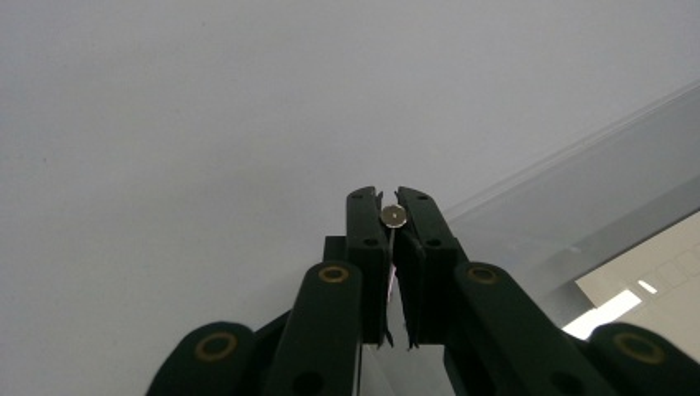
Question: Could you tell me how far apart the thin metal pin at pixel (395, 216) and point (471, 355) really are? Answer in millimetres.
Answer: 39 millimetres

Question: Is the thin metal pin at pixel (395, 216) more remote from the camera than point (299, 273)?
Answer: no

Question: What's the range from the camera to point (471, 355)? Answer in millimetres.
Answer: 66 millimetres

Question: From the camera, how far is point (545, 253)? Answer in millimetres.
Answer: 150 millimetres

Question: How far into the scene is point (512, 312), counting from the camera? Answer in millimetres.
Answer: 60 millimetres

